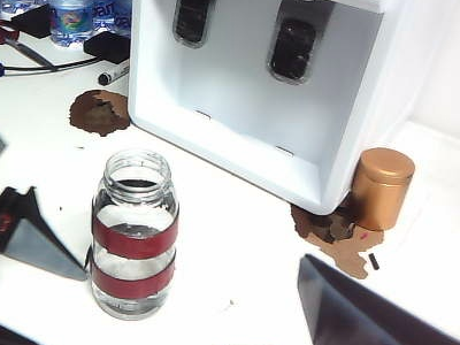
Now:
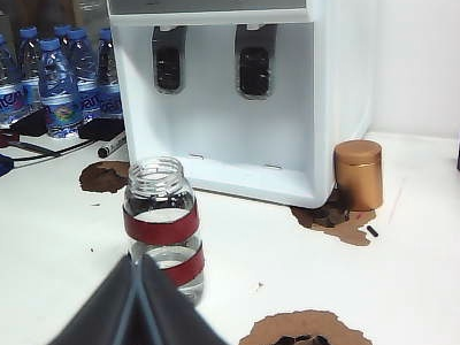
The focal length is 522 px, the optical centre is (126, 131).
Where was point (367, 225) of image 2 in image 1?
[370, 252]
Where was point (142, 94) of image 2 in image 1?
[155, 35]
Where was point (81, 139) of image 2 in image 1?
[84, 54]
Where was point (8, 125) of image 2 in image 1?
[10, 17]
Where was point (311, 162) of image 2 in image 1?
[329, 165]
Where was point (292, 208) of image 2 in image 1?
[293, 207]
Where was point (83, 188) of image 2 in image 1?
[71, 121]
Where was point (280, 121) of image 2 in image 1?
[307, 106]
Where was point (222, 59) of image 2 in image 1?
[259, 19]
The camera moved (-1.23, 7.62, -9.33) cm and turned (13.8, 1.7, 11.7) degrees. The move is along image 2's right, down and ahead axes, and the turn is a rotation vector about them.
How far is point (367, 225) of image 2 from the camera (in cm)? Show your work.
In image 1: (370, 252)
Lens distortion: small
With the camera's turn undone = (370, 252) rotated by (-13.8, -1.7, -11.7) degrees = (403, 335)
Parallax in y = 335 - 225 = 110 px
Pixels from centre = 335 - 131 = 204 px
Depth = (focal length * move down - pixels from centre * move ahead) / parallax = (522 * 7.62 - 204 * (-9.33)) / 110 = (3977.64 - (-1903.32)) / 110 = 5880.96 / 110 = 53.5 cm
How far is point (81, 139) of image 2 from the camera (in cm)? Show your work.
In image 1: (84, 54)
Lens distortion: small
With the camera's turn undone = (84, 54) rotated by (-13.8, -1.7, -11.7) degrees = (67, 191)
Parallax in y = 191 - 139 = 52 px
Pixels from centre = 191 - 131 = 60 px
Depth = (focal length * move down - pixels from centre * move ahead) / parallax = (522 * 7.62 - 60 * (-9.33)) / 52 = (3977.64 - (-559.8)) / 52 = 4537.44 / 52 = 87.3 cm
